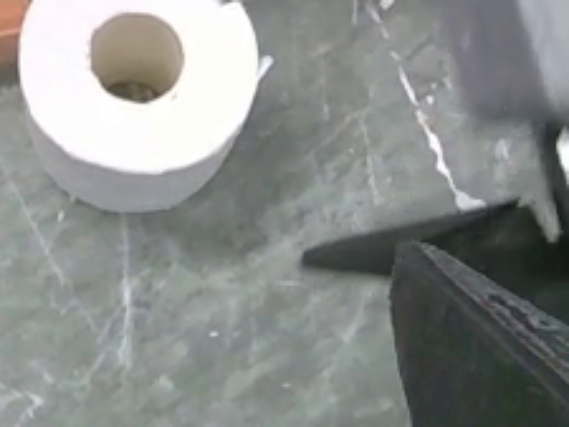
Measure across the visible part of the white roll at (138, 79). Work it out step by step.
True size: about 10.1 cm
Endpoints: (21, 79), (256, 79)
Apparent size = 256 - 21 = 235 px
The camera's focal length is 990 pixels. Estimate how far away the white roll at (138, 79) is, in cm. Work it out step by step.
Depth = focal length * true size / apparent size = 990 * 10.1 / 235 = 42.5 cm
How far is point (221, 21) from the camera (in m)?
0.438
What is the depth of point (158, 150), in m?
0.422
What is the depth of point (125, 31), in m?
0.444
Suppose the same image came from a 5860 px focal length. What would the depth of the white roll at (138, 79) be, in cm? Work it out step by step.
Depth = focal length * true size / apparent size = 5860 * 10.1 / 235 = 251.9 cm
